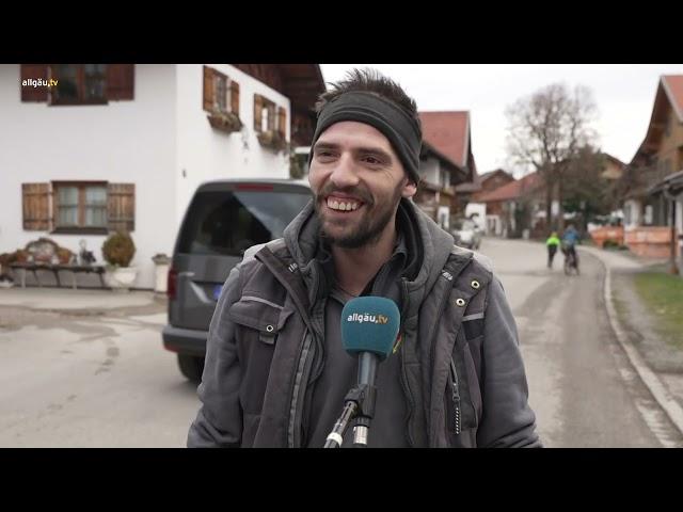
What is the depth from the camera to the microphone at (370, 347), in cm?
163.9
